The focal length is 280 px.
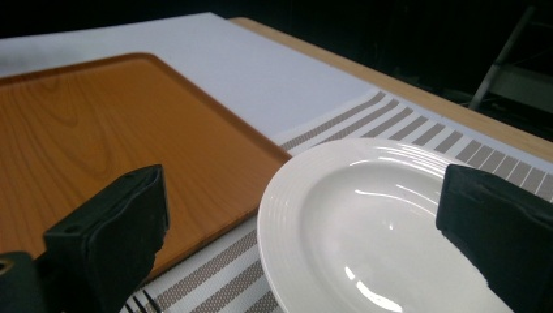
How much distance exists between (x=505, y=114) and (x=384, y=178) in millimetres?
1676

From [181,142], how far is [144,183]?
0.242 metres

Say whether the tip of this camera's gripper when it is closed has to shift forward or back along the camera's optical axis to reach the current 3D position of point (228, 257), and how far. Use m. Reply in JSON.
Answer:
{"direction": "forward", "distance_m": 0.099}

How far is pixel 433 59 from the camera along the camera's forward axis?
159.6cm

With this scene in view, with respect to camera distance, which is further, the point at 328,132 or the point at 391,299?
the point at 328,132

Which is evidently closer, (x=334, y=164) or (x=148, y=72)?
(x=334, y=164)

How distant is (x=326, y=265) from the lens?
0.652 feet

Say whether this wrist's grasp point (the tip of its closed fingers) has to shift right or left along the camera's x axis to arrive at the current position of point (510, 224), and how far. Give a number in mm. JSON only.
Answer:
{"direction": "right", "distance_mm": 47}

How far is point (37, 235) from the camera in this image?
21.1cm

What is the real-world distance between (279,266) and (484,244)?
12.0 centimetres

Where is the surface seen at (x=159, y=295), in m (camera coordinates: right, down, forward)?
(-0.077, 0.092, 0.186)

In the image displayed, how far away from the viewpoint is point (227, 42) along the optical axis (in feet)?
1.845

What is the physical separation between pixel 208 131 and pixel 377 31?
1.485 metres

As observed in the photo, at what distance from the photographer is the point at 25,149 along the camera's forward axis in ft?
0.930

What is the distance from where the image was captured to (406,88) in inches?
18.49

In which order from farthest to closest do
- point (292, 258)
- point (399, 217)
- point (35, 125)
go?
point (35, 125) > point (399, 217) > point (292, 258)

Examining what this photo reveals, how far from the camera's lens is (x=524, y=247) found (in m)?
0.064

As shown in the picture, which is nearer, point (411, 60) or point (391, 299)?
point (391, 299)

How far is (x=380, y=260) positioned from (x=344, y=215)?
0.044 meters

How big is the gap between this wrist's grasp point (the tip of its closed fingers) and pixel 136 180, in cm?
5.9

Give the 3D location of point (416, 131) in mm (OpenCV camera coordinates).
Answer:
(175, -31, 352)

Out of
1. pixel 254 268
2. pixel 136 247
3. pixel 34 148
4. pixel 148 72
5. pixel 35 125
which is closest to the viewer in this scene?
pixel 136 247

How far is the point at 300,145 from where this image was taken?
0.319 m

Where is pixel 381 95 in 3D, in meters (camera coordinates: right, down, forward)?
(0.158, -0.091, 0.424)

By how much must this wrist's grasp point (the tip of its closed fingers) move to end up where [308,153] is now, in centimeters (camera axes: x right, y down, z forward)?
(2.0, -0.9, 14.1)

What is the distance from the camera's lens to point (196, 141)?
1.021 ft

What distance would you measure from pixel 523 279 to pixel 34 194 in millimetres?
316
